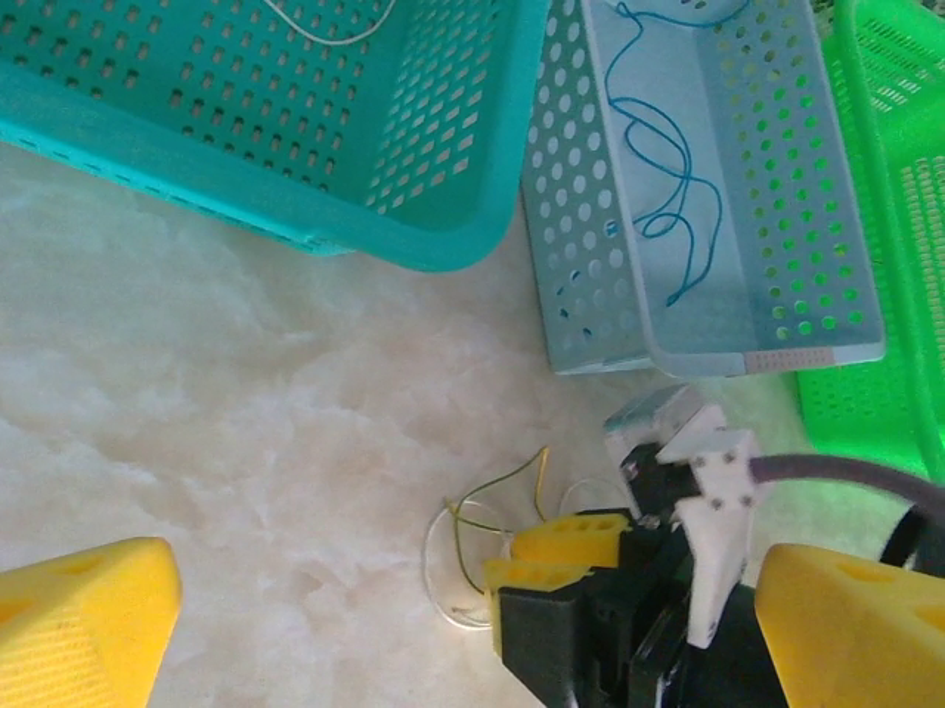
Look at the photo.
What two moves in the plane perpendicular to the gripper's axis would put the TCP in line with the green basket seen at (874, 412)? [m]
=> 0.26 to the right / 0.12 down
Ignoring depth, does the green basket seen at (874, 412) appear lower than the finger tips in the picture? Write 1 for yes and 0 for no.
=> 0
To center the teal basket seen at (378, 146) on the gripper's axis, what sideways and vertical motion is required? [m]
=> 0.04 to the left / 0.04 up
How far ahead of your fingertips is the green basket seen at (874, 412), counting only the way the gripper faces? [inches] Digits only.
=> 10
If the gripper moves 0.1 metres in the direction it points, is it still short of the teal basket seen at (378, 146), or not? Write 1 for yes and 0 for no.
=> 1
